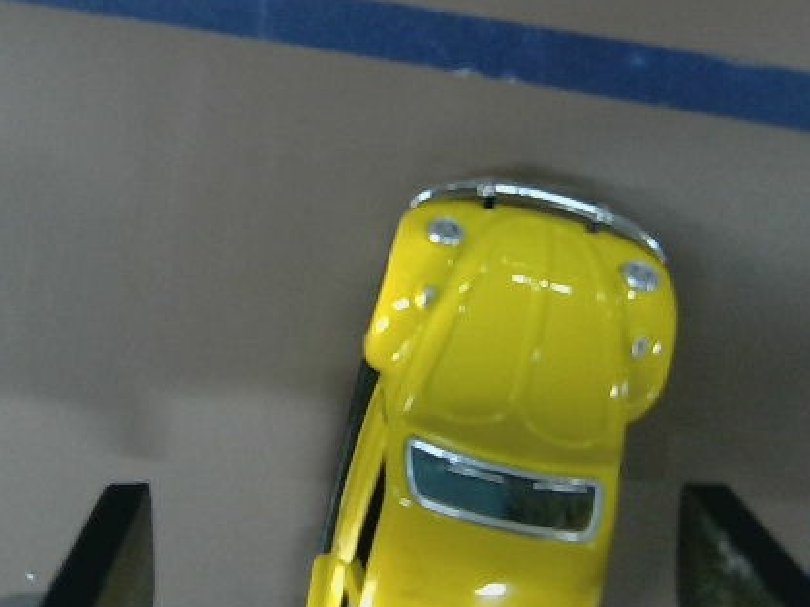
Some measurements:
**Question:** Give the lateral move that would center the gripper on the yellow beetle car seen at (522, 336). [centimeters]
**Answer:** 1.4 cm right

